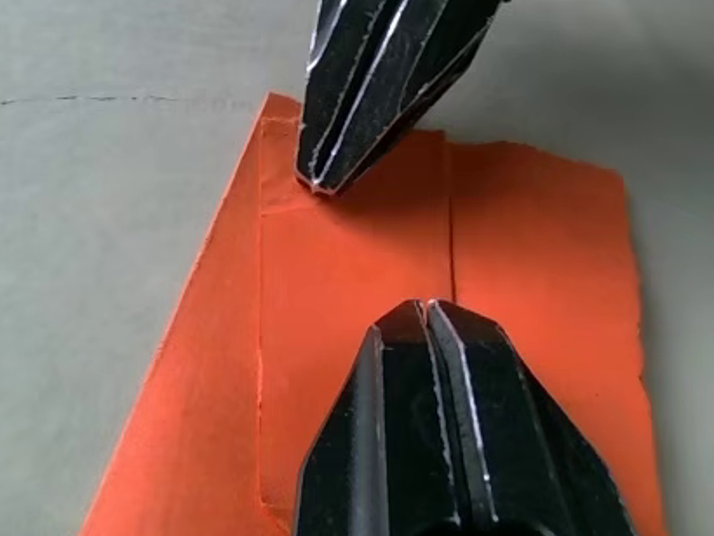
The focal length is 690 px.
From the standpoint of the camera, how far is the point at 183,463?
9.0 cm

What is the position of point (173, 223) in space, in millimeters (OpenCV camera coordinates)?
(-31, -8, 118)

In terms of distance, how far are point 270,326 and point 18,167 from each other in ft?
0.18

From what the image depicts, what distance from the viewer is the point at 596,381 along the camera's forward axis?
107 mm

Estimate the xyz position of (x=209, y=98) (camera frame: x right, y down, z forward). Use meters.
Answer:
(-0.030, -0.034, 0.139)

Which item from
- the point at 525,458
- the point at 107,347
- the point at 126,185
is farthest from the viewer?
the point at 126,185

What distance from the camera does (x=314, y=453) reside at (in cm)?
6.8

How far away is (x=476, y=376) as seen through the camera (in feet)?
0.23

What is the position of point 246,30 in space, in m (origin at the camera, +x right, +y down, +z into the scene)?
(-0.025, -0.054, 0.156)

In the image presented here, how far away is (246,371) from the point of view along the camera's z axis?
9.9cm

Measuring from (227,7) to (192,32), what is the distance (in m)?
0.01

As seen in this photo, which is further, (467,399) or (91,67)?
(91,67)

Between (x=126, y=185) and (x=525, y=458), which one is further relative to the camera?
(x=126, y=185)

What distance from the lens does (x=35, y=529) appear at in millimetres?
84

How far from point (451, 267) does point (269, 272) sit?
30 mm

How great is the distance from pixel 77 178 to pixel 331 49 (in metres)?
0.05

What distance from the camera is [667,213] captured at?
5.46 inches

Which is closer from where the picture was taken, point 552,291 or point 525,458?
point 525,458

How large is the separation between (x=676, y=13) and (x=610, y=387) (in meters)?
0.14

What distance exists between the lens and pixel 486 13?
118 mm

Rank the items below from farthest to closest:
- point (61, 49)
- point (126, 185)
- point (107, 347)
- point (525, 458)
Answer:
1. point (61, 49)
2. point (126, 185)
3. point (107, 347)
4. point (525, 458)

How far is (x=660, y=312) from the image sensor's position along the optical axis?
0.403ft

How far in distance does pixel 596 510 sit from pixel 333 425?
2.7cm
